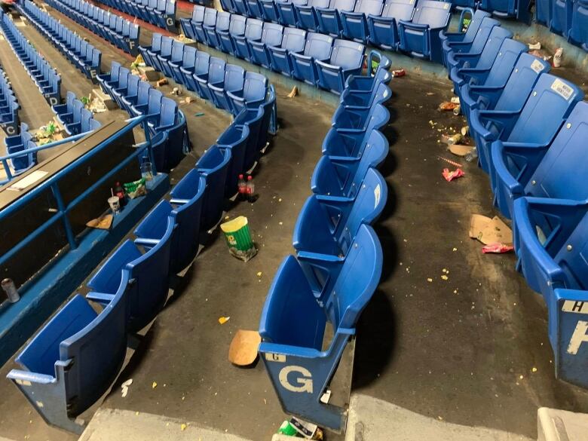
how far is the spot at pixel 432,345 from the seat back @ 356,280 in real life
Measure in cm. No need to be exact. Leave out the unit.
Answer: 41
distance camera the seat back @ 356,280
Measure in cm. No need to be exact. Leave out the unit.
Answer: 235
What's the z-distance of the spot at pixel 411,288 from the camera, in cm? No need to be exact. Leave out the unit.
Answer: 267
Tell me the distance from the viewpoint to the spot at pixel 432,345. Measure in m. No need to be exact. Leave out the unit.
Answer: 2.37
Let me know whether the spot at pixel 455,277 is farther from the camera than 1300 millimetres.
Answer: yes
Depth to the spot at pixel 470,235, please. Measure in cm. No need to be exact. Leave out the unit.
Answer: 294
